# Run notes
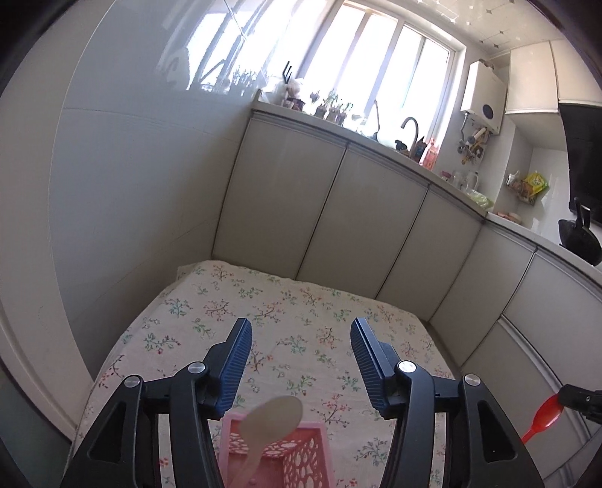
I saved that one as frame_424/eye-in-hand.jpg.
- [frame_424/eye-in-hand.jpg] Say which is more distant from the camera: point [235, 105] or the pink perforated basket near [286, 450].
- Point [235, 105] is the more distant one.
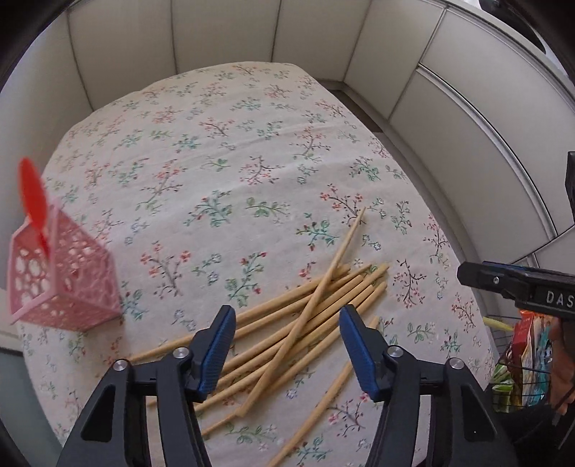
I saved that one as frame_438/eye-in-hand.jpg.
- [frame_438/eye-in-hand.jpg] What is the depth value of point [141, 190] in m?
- Looks like 0.218 meters.
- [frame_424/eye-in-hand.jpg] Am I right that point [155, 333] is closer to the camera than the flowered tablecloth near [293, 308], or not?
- yep
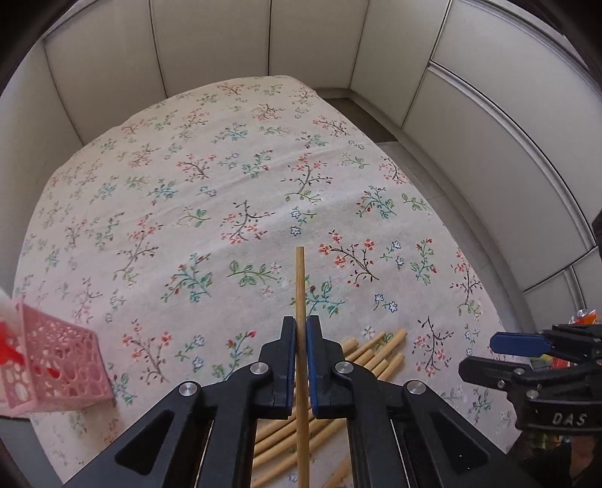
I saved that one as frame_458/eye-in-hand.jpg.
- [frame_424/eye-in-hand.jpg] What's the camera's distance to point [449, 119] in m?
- Point [449, 119] sits about 1.162 meters away.
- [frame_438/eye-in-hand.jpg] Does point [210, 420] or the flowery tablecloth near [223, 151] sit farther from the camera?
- The more distant is the flowery tablecloth near [223, 151].
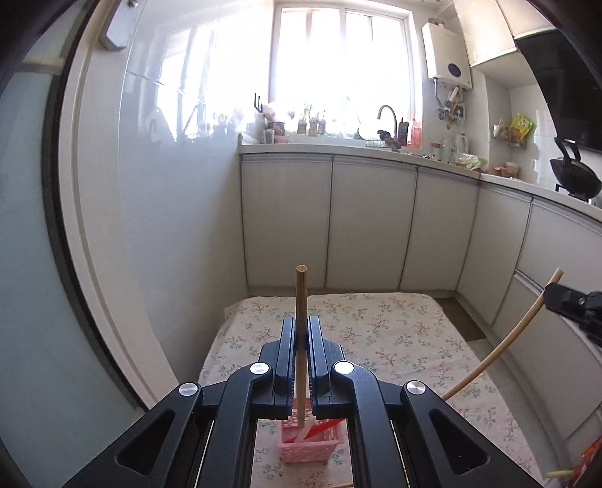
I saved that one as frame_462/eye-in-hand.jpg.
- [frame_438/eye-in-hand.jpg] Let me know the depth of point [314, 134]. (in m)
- Roughly 0.290 meters from the viewpoint.
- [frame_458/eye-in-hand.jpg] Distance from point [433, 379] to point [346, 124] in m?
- My estimate is 0.352 meters.
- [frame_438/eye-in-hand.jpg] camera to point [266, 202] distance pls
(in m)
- It's roughly 0.229 meters from the lens.
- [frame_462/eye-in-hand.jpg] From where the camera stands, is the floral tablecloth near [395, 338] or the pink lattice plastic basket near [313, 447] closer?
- Looks like the pink lattice plastic basket.
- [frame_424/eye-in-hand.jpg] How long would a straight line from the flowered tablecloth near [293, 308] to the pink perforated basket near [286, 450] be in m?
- Best guess: 0.304 meters.
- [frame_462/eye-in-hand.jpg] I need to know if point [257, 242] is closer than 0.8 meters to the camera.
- nope
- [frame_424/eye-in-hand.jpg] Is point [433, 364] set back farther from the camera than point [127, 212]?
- yep
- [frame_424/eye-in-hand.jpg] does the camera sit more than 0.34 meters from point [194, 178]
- yep
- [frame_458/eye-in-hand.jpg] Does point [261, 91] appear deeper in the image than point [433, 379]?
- yep
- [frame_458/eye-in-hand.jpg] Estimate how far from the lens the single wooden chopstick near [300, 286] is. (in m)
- That's 0.139 meters.
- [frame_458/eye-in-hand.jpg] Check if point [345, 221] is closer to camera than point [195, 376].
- nope
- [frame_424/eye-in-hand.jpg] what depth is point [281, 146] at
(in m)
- Around 0.816 meters.
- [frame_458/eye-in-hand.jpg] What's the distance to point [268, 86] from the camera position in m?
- Roughly 0.341 meters from the viewpoint.
